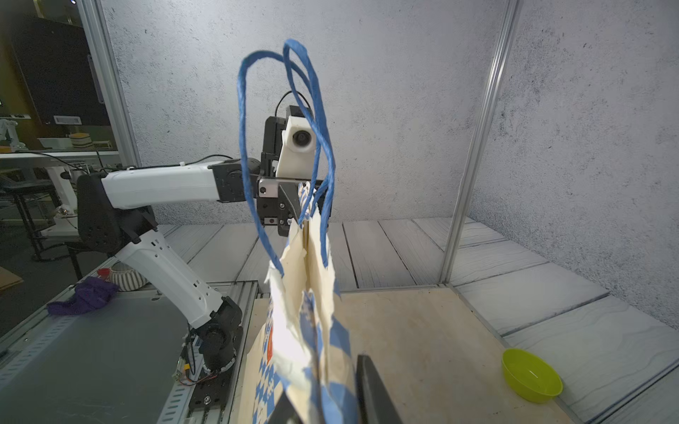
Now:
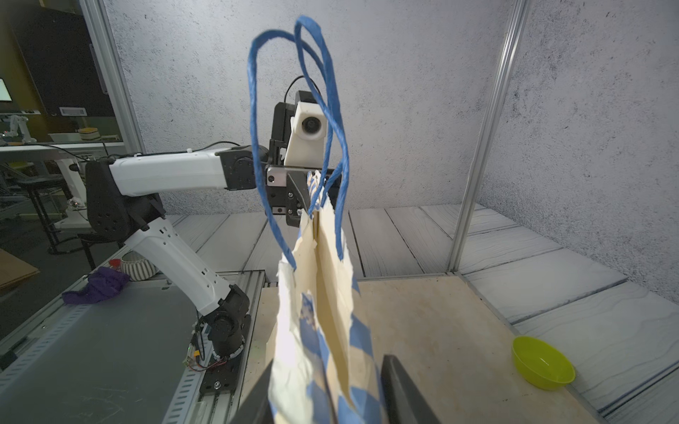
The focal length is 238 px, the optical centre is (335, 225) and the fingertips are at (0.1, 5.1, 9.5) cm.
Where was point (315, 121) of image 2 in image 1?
[306, 134]
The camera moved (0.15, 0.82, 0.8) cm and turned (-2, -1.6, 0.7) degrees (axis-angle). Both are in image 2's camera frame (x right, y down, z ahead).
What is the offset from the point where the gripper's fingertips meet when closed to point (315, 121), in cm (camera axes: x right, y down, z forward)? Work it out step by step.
Same point in image 1: (306, 134)
Lens distortion: small
Without the rotation = (306, 134) rotated by (2, 1.6, -0.7) degrees = (311, 125)
Shift in x = 311 - 315 = -4 px, too small to triangulate
Estimated depth: about 26.0 cm
Right of the camera: about -2.2 cm
Down from the camera: about -10.6 cm
Offset = (right, down, depth) - fingertips = (-2.2, -10.6, 26.0) - (0.1, 5.1, 9.5) = (-2.3, -15.7, 16.5) cm
Would closing now pinch that exact spot? no
